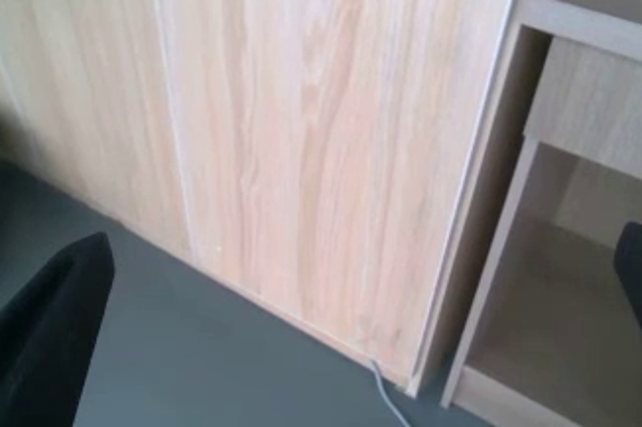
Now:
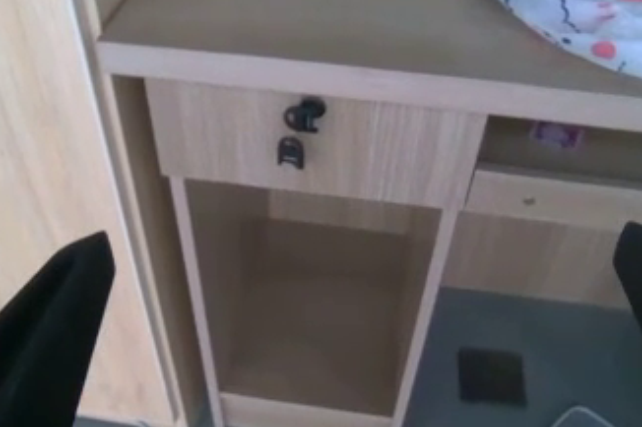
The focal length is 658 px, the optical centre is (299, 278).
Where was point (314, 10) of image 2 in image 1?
out of view
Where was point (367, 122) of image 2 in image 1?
out of view
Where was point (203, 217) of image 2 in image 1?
[531, 189]
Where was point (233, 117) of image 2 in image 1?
[626, 93]
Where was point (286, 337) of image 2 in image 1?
[541, 338]
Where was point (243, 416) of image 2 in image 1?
[473, 396]
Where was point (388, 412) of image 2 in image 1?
out of view
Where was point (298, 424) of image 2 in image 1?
[527, 424]
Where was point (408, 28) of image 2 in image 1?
out of view
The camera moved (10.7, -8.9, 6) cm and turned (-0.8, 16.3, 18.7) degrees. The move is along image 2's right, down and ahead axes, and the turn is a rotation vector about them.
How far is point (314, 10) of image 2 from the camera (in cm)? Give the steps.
In image 1: out of view, so can't triangulate
Depth by eye: about 56.0 cm
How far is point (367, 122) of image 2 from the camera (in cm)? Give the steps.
In image 1: out of view, so can't triangulate
Depth by eye: about 55.1 cm
